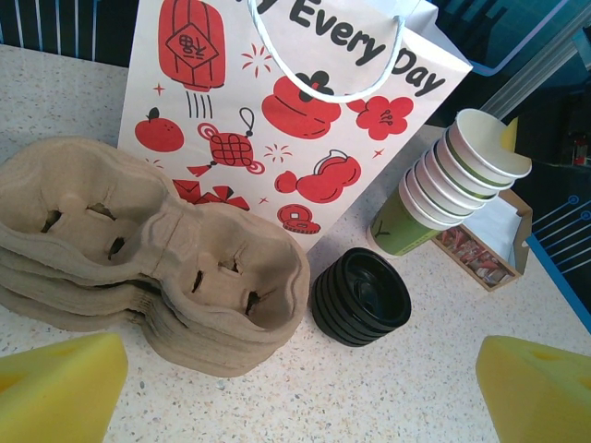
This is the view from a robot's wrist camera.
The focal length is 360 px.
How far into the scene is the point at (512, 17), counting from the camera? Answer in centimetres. 61.6 cm.
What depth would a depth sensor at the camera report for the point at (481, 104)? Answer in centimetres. 80.0 cm.
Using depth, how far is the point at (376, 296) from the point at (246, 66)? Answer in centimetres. 25.8 cm.
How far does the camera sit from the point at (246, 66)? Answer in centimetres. 24.1 cm.
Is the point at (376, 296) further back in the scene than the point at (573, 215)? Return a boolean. False
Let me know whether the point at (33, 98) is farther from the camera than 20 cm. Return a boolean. True
